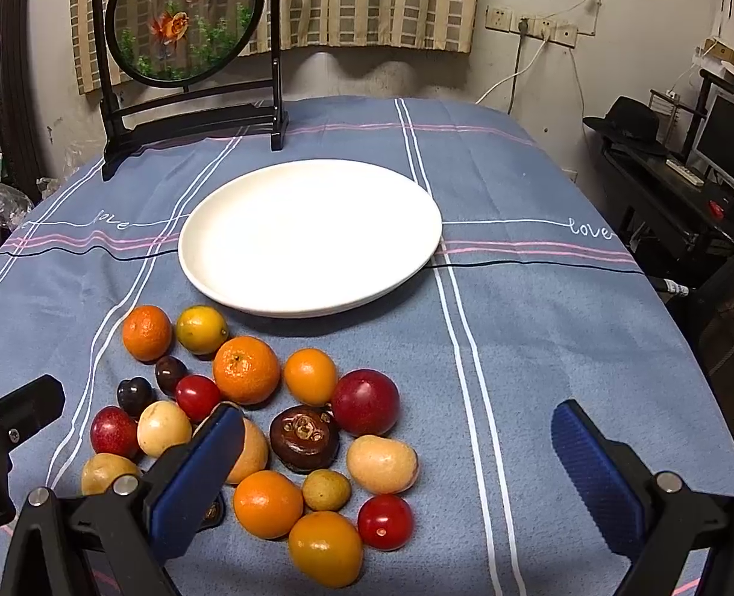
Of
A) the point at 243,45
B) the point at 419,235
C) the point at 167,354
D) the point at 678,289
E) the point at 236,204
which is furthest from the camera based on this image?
the point at 678,289

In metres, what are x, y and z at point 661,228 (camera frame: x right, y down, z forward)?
(0.800, -0.195, 0.766)

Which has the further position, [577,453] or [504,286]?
[504,286]

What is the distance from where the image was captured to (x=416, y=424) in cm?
22.8

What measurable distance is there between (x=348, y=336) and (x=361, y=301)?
30mm

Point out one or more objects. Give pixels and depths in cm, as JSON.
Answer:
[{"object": "plate", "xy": [311, 235], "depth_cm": 37.3}]

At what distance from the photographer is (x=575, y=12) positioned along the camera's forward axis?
84.2cm

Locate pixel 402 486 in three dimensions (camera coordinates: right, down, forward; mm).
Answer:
(17, 101, 179)

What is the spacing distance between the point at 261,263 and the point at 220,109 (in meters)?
0.420

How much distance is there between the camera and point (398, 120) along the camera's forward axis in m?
0.602

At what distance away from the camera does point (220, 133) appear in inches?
24.65

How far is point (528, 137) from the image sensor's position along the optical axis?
0.610m

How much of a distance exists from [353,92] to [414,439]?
122.3 centimetres

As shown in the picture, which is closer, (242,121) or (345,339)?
(345,339)

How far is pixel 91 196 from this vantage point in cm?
48.2

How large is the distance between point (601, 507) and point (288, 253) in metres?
0.329

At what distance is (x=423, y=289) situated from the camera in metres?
0.318

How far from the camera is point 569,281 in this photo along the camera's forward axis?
1.034 feet
